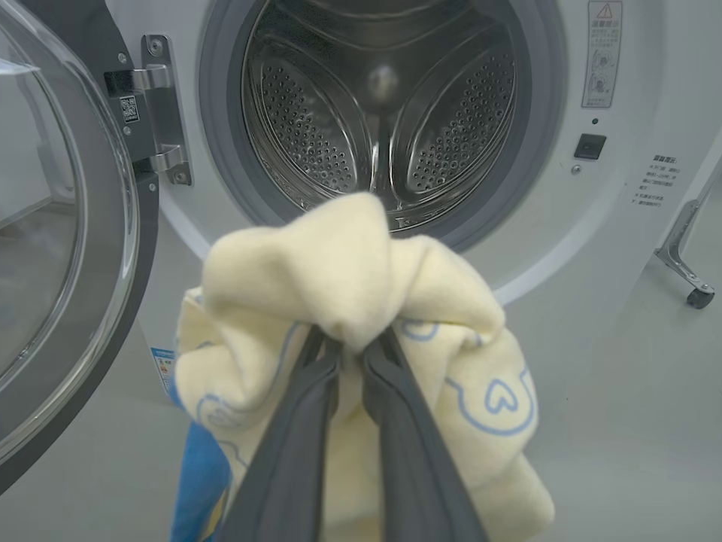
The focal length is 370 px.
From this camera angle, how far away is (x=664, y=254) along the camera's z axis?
40.99 inches

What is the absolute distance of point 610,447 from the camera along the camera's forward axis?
607 millimetres

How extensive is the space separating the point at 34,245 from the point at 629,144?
47.9 cm

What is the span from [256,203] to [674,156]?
390mm

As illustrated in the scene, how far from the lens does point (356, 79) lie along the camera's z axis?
364 mm

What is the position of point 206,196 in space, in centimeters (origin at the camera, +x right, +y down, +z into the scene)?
(-16.7, -8.1, 39.2)

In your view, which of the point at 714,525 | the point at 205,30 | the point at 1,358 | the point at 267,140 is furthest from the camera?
the point at 714,525

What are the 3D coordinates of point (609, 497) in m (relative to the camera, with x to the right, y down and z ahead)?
(0.361, 0.329, 0.540)

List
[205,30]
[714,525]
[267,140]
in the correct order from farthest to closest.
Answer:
[714,525]
[267,140]
[205,30]

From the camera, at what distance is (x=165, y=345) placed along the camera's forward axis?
510 millimetres

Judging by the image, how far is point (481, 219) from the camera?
378 mm

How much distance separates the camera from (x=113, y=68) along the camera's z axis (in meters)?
0.272

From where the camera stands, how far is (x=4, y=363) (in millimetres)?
244

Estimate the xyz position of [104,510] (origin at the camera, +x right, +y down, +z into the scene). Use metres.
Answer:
(-0.333, 0.312, 0.461)

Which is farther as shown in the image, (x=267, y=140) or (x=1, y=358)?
(x=267, y=140)

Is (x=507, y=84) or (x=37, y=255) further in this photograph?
(x=507, y=84)

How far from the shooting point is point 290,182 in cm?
41.0

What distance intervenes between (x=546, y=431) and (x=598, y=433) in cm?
9.4

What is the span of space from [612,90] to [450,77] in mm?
137

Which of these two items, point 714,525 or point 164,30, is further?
point 714,525

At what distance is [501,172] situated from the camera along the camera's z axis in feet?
1.177

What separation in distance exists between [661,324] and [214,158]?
3.443ft

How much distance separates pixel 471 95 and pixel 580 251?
186mm
